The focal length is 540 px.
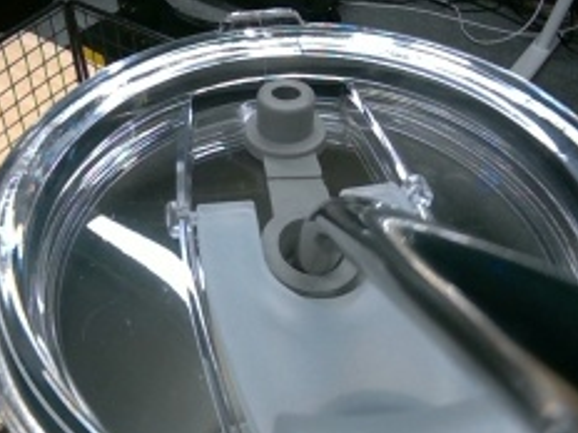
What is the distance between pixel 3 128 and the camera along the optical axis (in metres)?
0.458

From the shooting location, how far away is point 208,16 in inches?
65.31

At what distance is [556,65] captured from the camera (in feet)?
5.722

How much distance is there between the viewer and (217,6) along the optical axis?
1677 mm

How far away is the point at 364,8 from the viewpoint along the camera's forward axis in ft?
6.044

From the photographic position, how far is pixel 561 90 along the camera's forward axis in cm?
166.1
